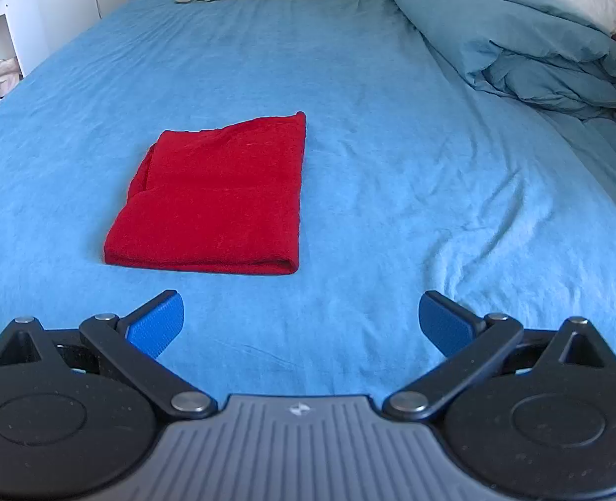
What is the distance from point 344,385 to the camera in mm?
327

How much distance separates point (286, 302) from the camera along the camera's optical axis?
1.256 feet

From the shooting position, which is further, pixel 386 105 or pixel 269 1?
pixel 269 1

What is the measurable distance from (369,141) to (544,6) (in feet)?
1.778

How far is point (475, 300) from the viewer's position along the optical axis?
39.1 centimetres

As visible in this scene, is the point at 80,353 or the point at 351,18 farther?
the point at 351,18

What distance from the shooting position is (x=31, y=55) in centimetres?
90.2

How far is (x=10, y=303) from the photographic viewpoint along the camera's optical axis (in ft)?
1.128

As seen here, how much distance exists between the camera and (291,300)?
386 millimetres

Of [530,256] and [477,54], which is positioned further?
[477,54]

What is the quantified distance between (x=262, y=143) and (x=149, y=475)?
0.524 meters

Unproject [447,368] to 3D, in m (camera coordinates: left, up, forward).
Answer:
(-0.029, -0.025, 0.070)

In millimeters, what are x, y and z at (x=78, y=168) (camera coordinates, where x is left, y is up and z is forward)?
(378, 127, 514)

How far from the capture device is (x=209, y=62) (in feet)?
2.588

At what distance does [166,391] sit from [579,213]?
24.28 inches

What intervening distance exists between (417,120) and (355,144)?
0.511 feet

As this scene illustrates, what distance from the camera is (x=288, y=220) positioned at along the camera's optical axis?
0.424 metres

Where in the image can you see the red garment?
(214, 199)
